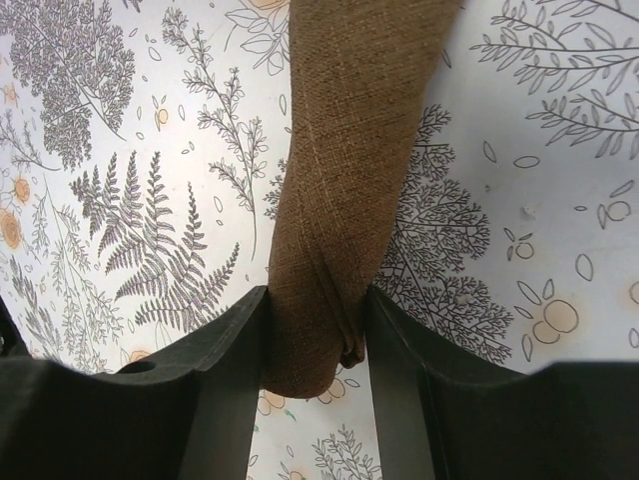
more distant of the surface at [197, 369] / the surface at [351, 335]: the surface at [351, 335]
more distant of the surface at [443, 161] / the surface at [242, 114]: the surface at [242, 114]
more distant of the surface at [72, 259] / the surface at [222, 151]: the surface at [72, 259]
the surface at [222, 151] to the surface at [443, 161] straight line: 0.106m
the surface at [409, 248] depth estimate: 0.152m
Euclidean the surface at [351, 335]–the surface at [72, 259]: 0.223m
